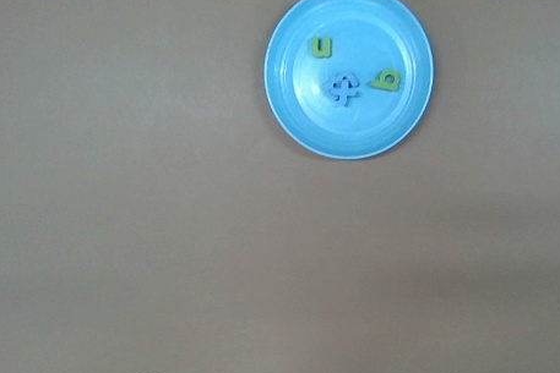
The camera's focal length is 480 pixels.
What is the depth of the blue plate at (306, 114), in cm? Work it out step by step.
Actual size ≈ 20.0 cm
Opposite edges: (287, 133), (410, 11)
Size in pixels = √((410 − 287)² + (133 − 11)²) = 173 px
Depth = focal length × actual size / size in pixels = 480 × 20.0 / 173 = 55.5 cm
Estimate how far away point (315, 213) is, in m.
0.611
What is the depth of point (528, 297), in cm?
62.7
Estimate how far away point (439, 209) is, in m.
0.609
